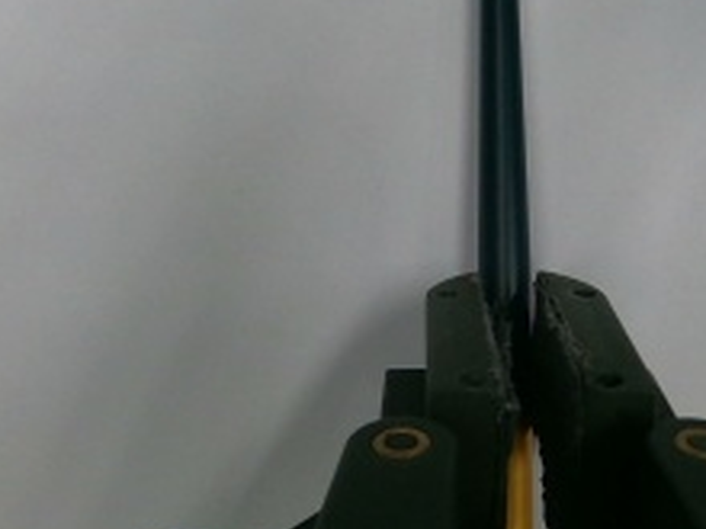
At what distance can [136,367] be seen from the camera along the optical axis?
0.372 feet

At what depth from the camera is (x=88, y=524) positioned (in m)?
0.110

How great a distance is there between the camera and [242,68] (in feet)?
0.394

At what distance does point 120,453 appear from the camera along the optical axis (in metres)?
0.111

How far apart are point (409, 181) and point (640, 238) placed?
0.128 ft

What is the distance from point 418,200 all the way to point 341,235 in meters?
0.014

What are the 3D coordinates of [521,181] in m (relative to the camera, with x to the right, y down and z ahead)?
(0.027, -0.013, 0.108)

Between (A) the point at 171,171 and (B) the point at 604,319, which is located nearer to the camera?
(B) the point at 604,319

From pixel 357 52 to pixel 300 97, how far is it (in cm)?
1.2

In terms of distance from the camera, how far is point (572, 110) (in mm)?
113

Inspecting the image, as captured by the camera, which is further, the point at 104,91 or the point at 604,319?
the point at 104,91

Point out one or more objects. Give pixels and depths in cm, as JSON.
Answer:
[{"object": "pencil", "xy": [505, 110], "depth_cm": 11.1}]

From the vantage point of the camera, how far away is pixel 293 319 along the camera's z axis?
0.368 feet

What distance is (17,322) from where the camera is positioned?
0.382ft

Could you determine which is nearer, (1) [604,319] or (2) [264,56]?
(1) [604,319]

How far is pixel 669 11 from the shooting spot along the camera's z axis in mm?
115

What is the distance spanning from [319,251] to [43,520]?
0.192ft

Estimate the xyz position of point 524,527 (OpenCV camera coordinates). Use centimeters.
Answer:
(2.2, 3.3, 8.4)
